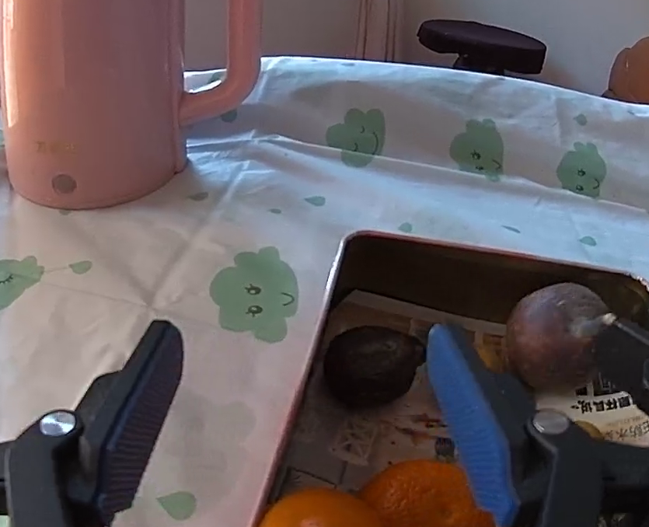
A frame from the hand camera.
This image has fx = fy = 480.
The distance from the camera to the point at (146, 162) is 297 mm.
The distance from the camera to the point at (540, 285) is 206 mm.
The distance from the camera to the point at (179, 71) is 295 mm.
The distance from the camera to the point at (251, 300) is 232 mm.
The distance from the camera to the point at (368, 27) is 2113 mm.
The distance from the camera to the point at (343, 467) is 164 mm.
